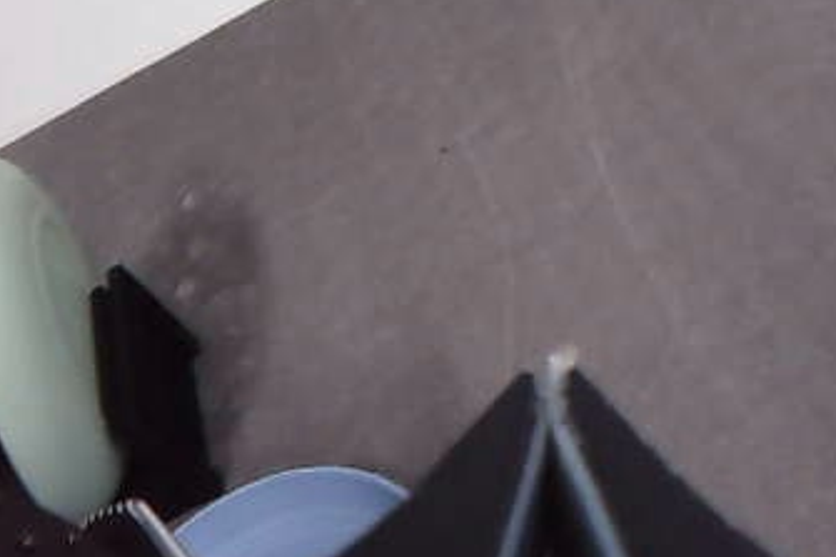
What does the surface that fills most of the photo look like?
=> It is a plain, flat, grey-brown surface with a few faint marks on it.
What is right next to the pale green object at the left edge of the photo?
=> A black, angular object is right next to the pale green one.
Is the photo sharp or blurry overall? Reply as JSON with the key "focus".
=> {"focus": "blurry"}
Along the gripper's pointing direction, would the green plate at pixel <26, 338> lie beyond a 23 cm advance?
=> yep
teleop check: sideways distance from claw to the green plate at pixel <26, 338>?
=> left by 22.4 cm
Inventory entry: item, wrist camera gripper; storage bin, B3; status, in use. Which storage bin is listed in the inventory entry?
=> The storage bin listed is B3.
